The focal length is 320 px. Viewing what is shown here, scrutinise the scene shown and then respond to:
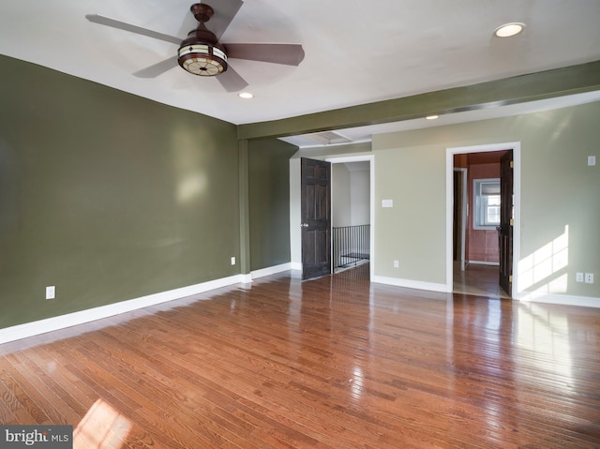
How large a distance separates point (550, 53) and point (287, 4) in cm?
231

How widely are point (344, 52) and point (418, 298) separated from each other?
335 cm

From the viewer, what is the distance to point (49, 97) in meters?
3.18

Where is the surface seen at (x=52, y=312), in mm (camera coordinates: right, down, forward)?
(-2550, 910, 3287)

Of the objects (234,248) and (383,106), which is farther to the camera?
(234,248)

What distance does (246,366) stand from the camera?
258cm

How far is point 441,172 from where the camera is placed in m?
4.89

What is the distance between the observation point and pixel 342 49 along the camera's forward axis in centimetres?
266

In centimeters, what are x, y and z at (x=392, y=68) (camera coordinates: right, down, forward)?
(87, -147, 301)

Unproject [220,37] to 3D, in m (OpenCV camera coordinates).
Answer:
(-0.59, -1.40, 2.38)

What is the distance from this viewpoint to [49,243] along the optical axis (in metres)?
3.23

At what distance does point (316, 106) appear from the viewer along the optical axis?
4.12m

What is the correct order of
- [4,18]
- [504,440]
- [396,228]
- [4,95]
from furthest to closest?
1. [396,228]
2. [4,95]
3. [4,18]
4. [504,440]

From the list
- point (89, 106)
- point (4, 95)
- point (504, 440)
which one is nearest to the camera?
point (504, 440)

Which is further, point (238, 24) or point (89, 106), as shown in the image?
point (89, 106)

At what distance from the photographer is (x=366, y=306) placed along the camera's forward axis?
4160mm

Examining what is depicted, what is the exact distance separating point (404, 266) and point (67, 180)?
4713mm

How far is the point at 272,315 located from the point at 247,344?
0.83m

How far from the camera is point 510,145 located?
14.6 ft

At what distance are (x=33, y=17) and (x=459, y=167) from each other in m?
7.14

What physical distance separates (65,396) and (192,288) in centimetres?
254

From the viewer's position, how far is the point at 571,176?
162 inches

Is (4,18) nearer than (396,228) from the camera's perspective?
Yes
